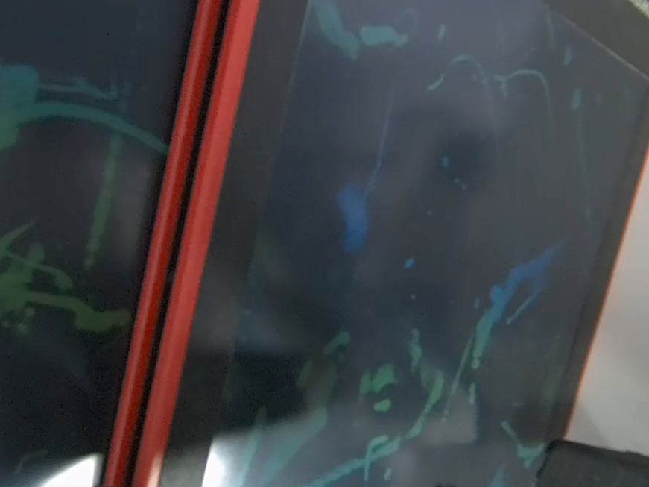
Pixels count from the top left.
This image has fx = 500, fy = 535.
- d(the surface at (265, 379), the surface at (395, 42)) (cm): 7.8
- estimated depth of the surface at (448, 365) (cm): 15.0
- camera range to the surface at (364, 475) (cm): 14.0
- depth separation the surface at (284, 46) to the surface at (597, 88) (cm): 5.5
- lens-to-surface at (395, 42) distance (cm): 11.3
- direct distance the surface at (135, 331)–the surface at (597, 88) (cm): 14.2
